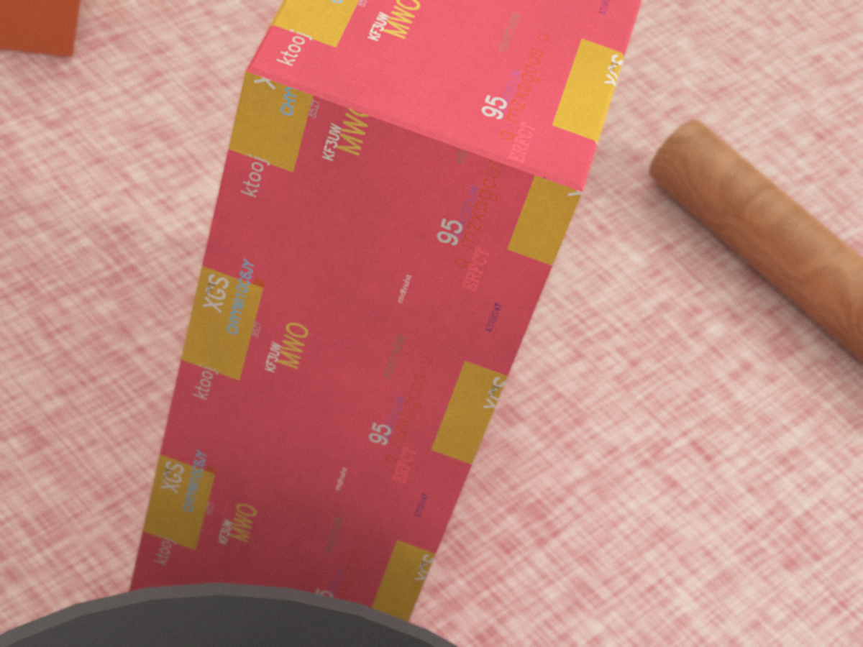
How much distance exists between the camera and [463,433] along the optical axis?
1.350ft

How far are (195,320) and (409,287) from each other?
4.9cm

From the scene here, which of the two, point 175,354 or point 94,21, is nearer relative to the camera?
point 175,354

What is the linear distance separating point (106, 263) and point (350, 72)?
24.3cm

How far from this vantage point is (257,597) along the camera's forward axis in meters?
0.410

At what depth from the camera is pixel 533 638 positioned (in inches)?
21.19

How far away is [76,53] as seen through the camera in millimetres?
653

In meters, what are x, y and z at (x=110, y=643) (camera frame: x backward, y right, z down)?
(-0.409, -0.065, 0.065)

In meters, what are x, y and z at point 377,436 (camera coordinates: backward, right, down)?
(-0.419, -0.011, 0.024)

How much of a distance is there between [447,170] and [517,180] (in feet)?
0.043

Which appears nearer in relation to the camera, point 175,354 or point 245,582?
point 245,582

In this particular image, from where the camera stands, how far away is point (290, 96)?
0.363m

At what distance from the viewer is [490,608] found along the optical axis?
542mm

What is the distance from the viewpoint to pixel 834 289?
0.632 metres

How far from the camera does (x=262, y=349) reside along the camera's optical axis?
0.409 m

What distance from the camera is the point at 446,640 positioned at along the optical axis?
16.30 inches

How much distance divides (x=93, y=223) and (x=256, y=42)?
10.8cm

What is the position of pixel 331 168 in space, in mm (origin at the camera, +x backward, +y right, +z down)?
(-372, -18, -29)

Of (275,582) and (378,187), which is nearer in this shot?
(378,187)

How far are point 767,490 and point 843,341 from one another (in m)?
0.067

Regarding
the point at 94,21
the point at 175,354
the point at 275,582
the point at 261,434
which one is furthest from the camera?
the point at 94,21

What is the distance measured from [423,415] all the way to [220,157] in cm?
24.5

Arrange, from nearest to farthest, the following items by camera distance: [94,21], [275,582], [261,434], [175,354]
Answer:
[261,434]
[275,582]
[175,354]
[94,21]
